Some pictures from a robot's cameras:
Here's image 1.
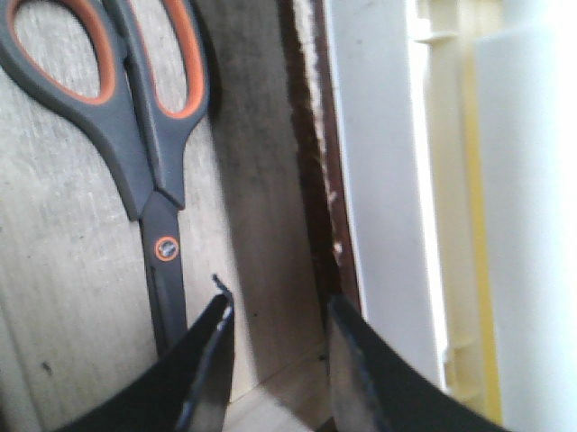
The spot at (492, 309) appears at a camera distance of 14.4 centimeters.
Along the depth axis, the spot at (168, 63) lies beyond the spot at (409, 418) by 12.9 centimeters.
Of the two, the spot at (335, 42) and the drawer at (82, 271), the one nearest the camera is the spot at (335, 42).
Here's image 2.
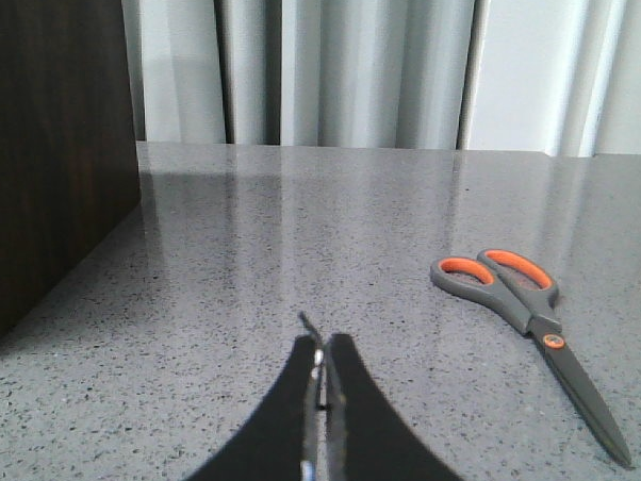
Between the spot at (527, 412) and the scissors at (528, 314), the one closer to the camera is the spot at (527, 412).
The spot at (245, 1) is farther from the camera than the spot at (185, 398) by 41.2 centimeters.
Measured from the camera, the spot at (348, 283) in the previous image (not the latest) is 14.6 centimeters away.
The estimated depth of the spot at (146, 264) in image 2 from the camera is 37.8 centimeters.
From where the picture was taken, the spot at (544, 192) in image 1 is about 12.5 centimeters away.
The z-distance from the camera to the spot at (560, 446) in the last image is 22.9 centimeters.
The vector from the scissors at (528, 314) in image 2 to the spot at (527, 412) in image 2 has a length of 7.8 centimeters.
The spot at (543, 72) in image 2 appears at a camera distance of 70.6 centimeters.
